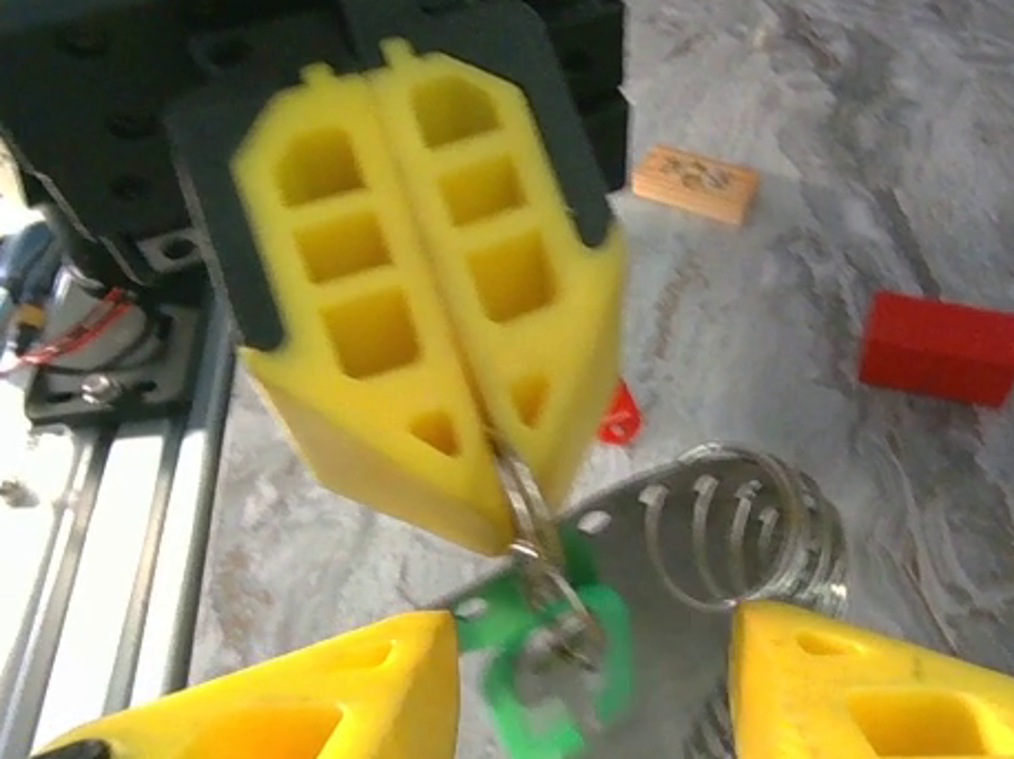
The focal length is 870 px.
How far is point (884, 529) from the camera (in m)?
0.326
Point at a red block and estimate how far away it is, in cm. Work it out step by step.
Position in the image: (942, 344)
Opposite edges: (934, 396), (951, 302)
Apparent span = sqrt((951 - 934)^2 + (396 - 302)^2) = 96 px
Physical span: about 4.0 cm
Distance from the camera = focal length * physical span / apparent span = 870 * 4.0 / 96 = 36.2 cm
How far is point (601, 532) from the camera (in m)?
0.118
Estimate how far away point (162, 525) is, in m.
0.336
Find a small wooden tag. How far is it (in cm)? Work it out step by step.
Position in the image: (694, 184)
Opposite edges: (687, 212), (702, 156)
Apparent span = sqrt((702 - 687)^2 + (212 - 156)^2) = 58 px
Physical span: about 3.2 cm
Distance from the camera = focal length * physical span / apparent span = 870 * 3.2 / 58 = 48.0 cm
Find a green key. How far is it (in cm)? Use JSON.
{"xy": [539, 671], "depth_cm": 11.1}
